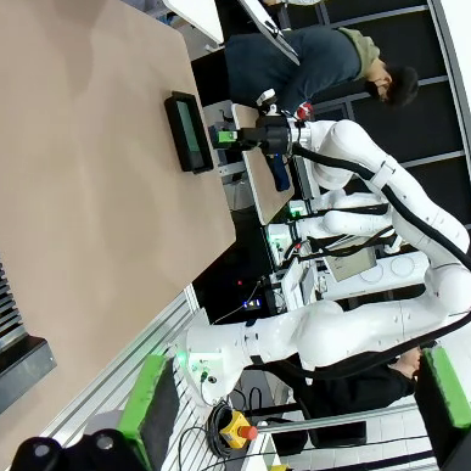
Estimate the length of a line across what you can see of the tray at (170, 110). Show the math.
Actual span: about 19.1 cm
Opposite edges: (177, 91), (199, 173)
Span in the image = sqrt((199 - 177)^2 + (173 - 91)^2) = 85 px
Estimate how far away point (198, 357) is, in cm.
101.9
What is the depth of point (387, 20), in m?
4.297
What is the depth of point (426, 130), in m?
4.611
